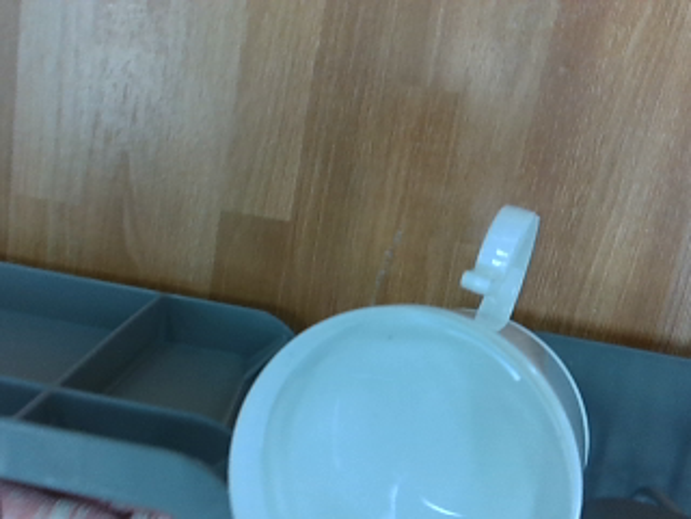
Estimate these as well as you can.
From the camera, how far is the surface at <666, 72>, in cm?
about 23.6 cm

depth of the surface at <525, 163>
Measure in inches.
about 9.7 in

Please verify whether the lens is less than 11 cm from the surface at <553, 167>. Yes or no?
no

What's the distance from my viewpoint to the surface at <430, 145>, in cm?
about 24.5 cm

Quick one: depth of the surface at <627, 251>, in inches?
about 9.9 in

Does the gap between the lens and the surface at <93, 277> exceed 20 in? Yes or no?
no

